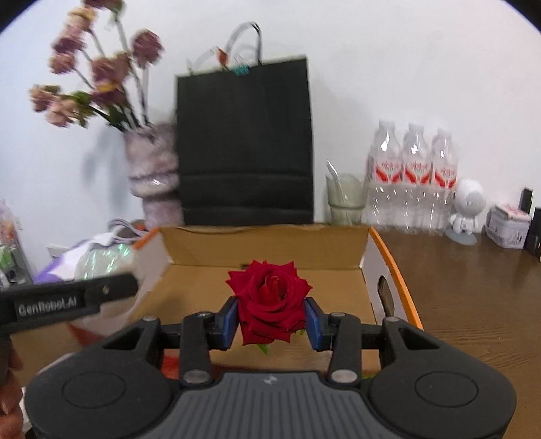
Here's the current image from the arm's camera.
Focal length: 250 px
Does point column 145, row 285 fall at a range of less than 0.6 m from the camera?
Yes
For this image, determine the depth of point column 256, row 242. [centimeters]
36.3 cm
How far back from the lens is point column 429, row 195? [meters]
0.427 m
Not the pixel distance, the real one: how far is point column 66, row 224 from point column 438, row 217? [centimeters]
125.0 cm
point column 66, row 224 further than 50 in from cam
No
